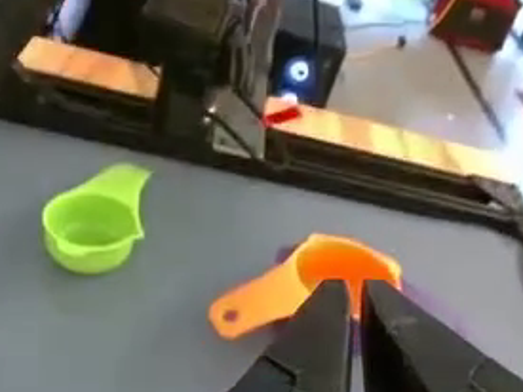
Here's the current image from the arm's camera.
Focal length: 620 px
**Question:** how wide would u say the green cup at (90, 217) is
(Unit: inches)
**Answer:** 3 in

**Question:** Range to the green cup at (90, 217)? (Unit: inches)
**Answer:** 18 in

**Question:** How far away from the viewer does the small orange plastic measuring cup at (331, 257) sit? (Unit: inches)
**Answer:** 18 in

